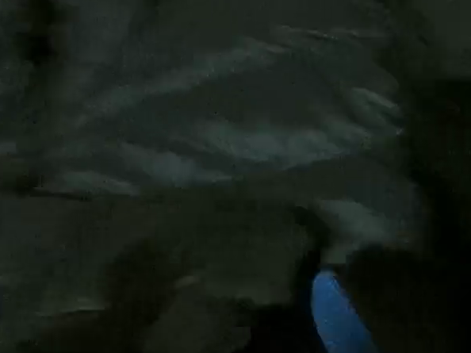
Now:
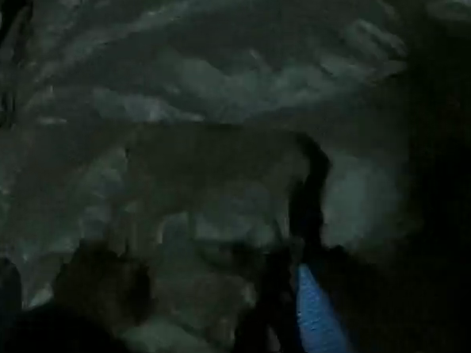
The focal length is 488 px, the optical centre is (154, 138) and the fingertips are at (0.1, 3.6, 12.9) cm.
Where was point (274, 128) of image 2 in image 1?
[280, 197]
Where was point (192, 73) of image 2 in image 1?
[213, 131]
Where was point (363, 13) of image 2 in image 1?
[367, 82]
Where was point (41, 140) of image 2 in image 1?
[69, 189]
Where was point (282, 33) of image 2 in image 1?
[295, 98]
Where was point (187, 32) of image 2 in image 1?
[207, 92]
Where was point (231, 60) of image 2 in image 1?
[249, 121]
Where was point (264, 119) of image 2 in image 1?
[276, 180]
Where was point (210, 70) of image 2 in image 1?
[230, 129]
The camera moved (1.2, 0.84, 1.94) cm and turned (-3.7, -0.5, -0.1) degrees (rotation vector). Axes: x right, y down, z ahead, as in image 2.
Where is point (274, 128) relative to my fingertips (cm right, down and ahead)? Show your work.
In image 1: (280, 197)
Lens distortion: too large to triangulate
Depth ≈ 13.9 cm
Right of the camera = (x - centre x) · depth / focal length = (274 - 154) · 13.9 / 488 = 3.4 cm
Down from the camera = (y - centre y) · depth / focal length = (128 - 138) · 13.9 / 488 = -0.3 cm
From the fingertips = (right, down, depth) - fingertips = (3.4, -0.3, 13.9) - (0.1, 3.6, 12.9) = (3.3, -3.9, 1.0) cm
Would the fingertips close on that exact spot? no
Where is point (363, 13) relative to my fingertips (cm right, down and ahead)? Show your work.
In image 1: (367, 82)
Lens distortion: too large to triangulate
Depth ≈ 14.2 cm
Right of the camera ≈ 6.7 cm
Down from the camera ≈ -4.0 cm
From the fingertips = (right, down, depth) - fingertips = (6.7, -4.0, 14.2) - (0.1, 3.6, 12.9) = (6.6, -7.6, 1.3) cm
Would the fingertips close on that exact spot? no
